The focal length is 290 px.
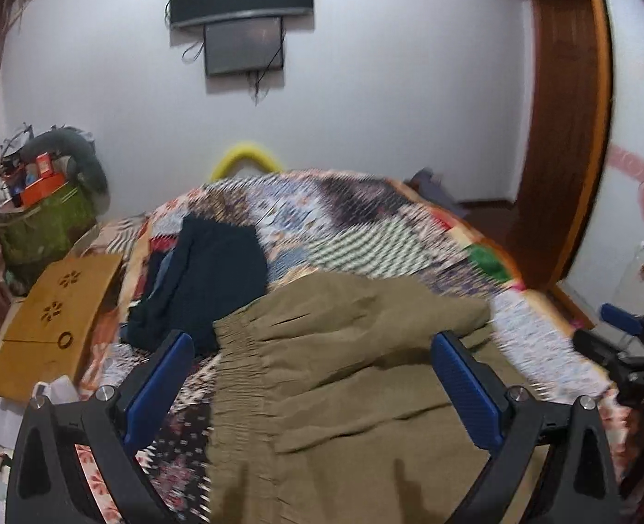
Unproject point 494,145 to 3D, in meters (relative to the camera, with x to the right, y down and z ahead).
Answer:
(1.321, -0.863, 1.739)

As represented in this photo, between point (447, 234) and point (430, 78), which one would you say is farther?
point (430, 78)

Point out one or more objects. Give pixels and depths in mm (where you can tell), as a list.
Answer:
- full green basket (42, 218)
- dark navy garment (203, 278): 490 mm
- wooden board (56, 319)

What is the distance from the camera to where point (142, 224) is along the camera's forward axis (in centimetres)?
85.1

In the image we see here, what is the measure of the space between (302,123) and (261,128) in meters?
0.224

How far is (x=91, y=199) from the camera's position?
4.125 ft

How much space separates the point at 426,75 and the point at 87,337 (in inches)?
76.60

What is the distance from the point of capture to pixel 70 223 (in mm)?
1032

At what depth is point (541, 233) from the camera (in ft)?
5.593

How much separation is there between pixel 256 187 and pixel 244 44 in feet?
2.837

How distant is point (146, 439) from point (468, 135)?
2.135 m

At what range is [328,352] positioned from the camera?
29.1cm

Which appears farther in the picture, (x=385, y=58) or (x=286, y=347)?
(x=385, y=58)

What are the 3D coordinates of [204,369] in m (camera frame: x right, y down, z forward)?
(-0.168, 0.156, 0.365)

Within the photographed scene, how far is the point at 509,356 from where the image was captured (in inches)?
12.86

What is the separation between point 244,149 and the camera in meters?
1.403

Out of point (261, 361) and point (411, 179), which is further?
point (411, 179)

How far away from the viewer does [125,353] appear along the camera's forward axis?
1.250 ft
